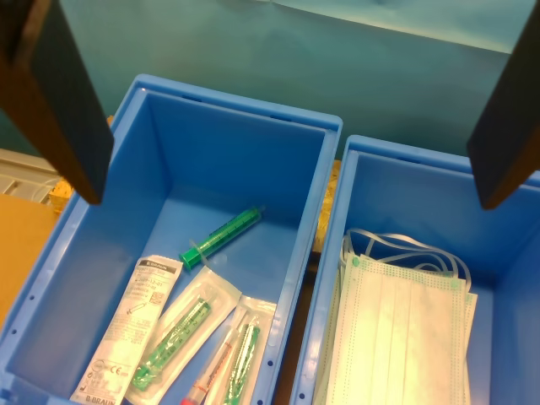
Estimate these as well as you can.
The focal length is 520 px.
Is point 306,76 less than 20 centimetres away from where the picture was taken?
no
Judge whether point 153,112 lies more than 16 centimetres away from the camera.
yes
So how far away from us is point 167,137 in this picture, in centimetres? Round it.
approximately 41 centimetres
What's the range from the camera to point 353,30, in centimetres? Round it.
approximately 39 centimetres
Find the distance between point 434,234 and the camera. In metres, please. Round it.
approximately 0.40 metres
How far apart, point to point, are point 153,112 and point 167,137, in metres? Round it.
approximately 0.03 metres
